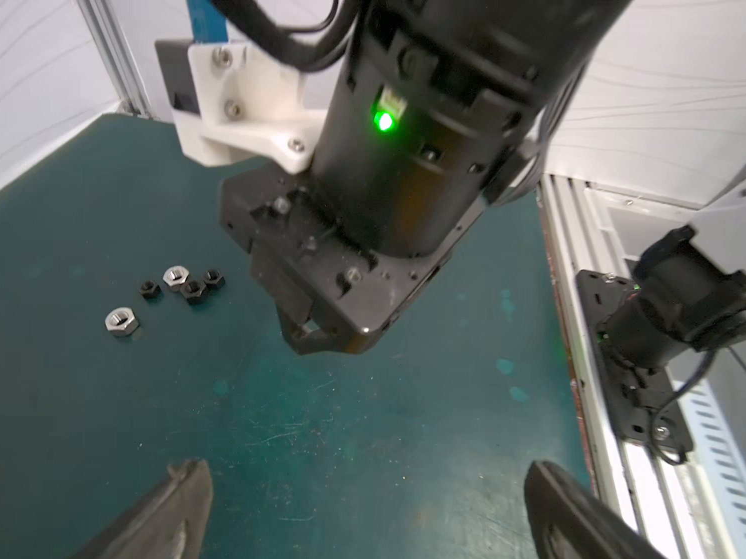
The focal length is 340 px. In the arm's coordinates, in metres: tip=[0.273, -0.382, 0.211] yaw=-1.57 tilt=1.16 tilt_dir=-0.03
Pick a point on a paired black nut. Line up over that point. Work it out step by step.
Paired black nut: pixel (214, 280)
Where the gripper would land: (345, 544)
Offset right in the image ≈ -0.153 m
Offset up in the image ≈ 0.220 m
Image right, in the arm's axes = (cos(yaw), sin(yaw)) = (cos(-1.57), sin(-1.57)) = (0.001, -1.000)
Image up, in the arm's axes = (-sin(yaw), cos(yaw)) = (1.000, 0.001)
Move = offset right × image right + offset up × image up = -0.153 × (0.001, -1.000) + 0.220 × (1.000, 0.001) = (0.220, 0.153) m
Target = tip + move = (0.273, -0.382) + (0.220, 0.153) = (0.493, -0.229) m
Length of the move = √(0.220² + 0.153²) = 0.268 m
Already lined up (within 0.02 m)? 0.268 ≥ 0.02, so no
